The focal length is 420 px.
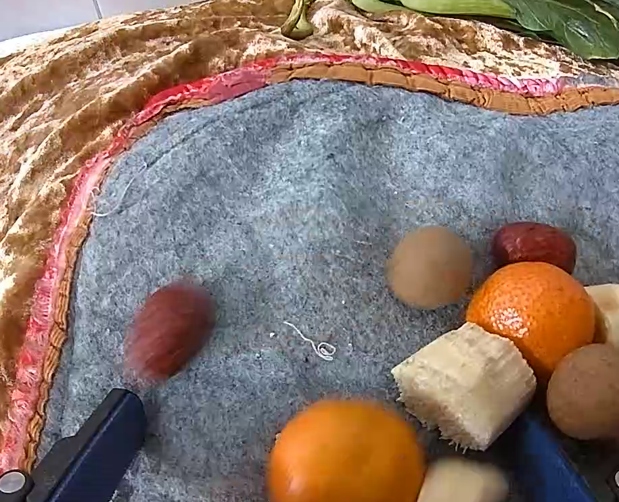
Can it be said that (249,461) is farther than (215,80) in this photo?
No

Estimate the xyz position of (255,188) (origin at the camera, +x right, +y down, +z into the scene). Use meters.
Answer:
(-0.018, -0.020, 0.133)

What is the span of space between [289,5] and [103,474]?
263mm

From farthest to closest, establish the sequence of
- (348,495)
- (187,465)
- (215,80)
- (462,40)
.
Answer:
(462,40) → (215,80) → (187,465) → (348,495)

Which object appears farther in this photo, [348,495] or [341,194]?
[341,194]

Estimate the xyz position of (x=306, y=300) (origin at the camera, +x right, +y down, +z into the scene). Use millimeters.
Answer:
(-1, 14, 116)

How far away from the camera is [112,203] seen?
12.8cm

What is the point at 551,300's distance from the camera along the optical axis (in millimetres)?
87

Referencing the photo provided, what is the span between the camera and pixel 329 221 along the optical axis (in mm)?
124

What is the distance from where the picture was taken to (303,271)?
119mm

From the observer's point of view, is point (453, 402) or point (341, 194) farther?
point (341, 194)

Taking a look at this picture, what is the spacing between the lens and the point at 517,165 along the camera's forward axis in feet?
0.435

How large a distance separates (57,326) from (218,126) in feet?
0.284

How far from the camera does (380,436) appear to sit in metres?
0.080

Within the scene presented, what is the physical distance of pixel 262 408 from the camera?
0.102m

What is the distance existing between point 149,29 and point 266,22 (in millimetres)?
71

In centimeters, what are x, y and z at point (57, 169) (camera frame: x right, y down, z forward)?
(-10.6, -3.5, 15.1)

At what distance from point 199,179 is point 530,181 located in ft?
0.371

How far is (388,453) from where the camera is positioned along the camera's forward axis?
78mm

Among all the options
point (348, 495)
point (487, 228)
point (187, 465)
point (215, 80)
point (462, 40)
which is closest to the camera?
point (348, 495)

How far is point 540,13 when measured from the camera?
18.2 centimetres

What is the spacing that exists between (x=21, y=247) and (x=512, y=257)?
0.542ft

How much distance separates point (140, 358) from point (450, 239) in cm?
8.9
